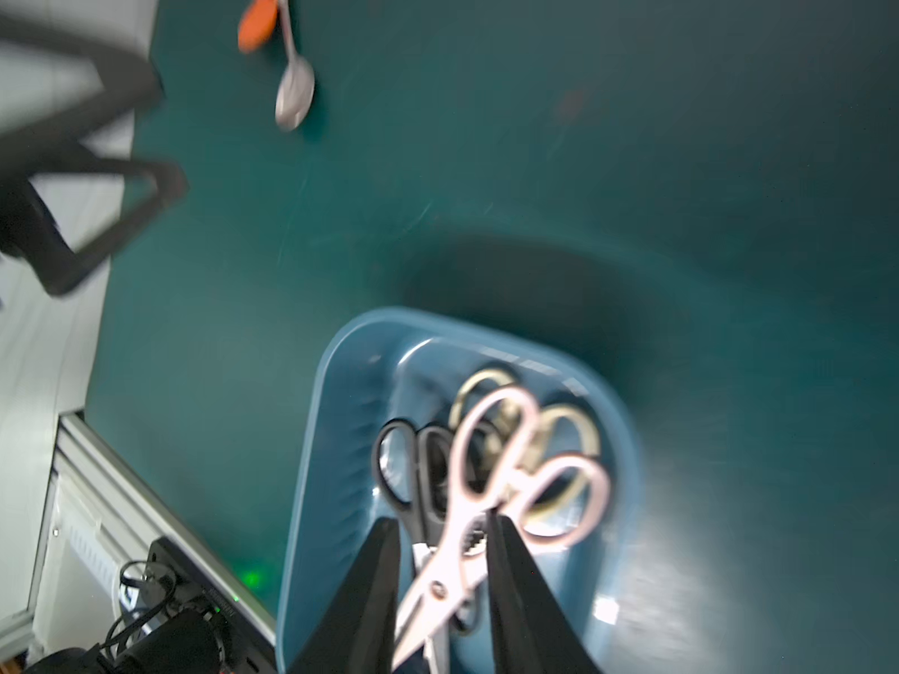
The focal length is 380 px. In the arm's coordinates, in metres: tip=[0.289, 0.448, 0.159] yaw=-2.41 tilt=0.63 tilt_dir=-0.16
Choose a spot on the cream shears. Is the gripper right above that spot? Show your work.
Cream shears: pixel (570, 435)
Where the gripper would land: (424, 549)
Gap right in the picture ~ 0.025 m
Gap up in the picture ~ 0.000 m
Picture right, in the arm's axes = (cos(yaw), sin(yaw)) = (cos(-2.41), sin(-2.41)) = (-0.744, -0.668)
Picture up, in the arm's axes = (-sin(yaw), cos(yaw)) = (0.668, -0.744)
Move = gap right * picture right + gap up * picture up = 0.025 * (-0.744, -0.668) + 0.000 * (0.668, -0.744) = (-0.019, -0.017) m
Goal = tip + move = (0.289, 0.448) + (-0.019, -0.017) = (0.270, 0.431) m
Distance to move = sqrt((-0.019)**2 + (-0.017)**2) = 0.025 m
Lined up (within 0.02 m)? 0.025 >= 0.02, so no
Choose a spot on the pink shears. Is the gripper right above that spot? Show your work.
Pink shears: pixel (500, 466)
Where the gripper would land: (424, 549)
Gap right in the picture ~ -0.007 m (measured parallel to the ground, though from here the point appears right of the landing spot)
Gap up in the picture ~ -0.014 m (measured parallel to the ground, though from here the point appears above the landing spot)
Picture right, in the arm's axes = (cos(yaw), sin(yaw)) = (cos(-2.41), sin(-2.41)) = (-0.744, -0.668)
Picture up, in the arm's axes = (-sin(yaw), cos(yaw)) = (0.668, -0.744)
Move = gap right * picture right + gap up * picture up = -0.007 * (-0.744, -0.668) + (-0.014) * (0.668, -0.744) = (-0.004, 0.015) m
Goal = tip + move = (0.289, 0.448) + (-0.004, 0.015) = (0.285, 0.463) m
Distance to move = sqrt((-0.004)**2 + 0.015**2) = 0.016 m
Lined up (within 0.02 m)? 0.016 < 0.02, so yes
